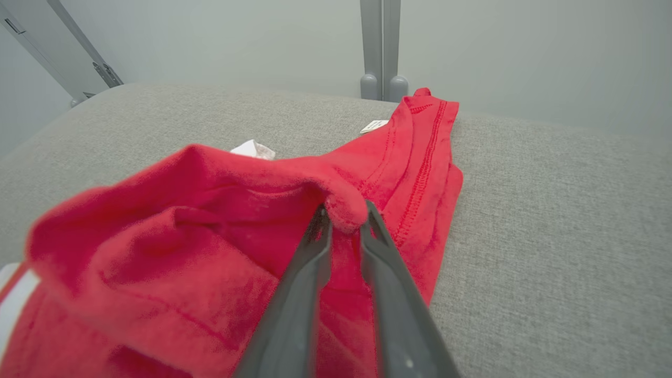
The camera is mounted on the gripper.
larger camera distance the spot at pixel (346, 31) or the spot at pixel (592, 223) = spot at pixel (346, 31)
the spot at pixel (318, 88) camera depth (meters) = 0.64
d(the spot at pixel (318, 88), the spot at pixel (536, 175)) (meters) = 0.55
the spot at pixel (599, 347) distance to camera (meters) = 0.12
the spot at pixel (534, 226) camera distance (meters) = 0.16
camera-to-spot at pixel (536, 175) distance (meters) = 0.19
measured depth of the spot at pixel (427, 151) (meters) = 0.18
point-to-point distance the spot at pixel (534, 226)–the spot at pixel (427, 151) (meters) = 0.08
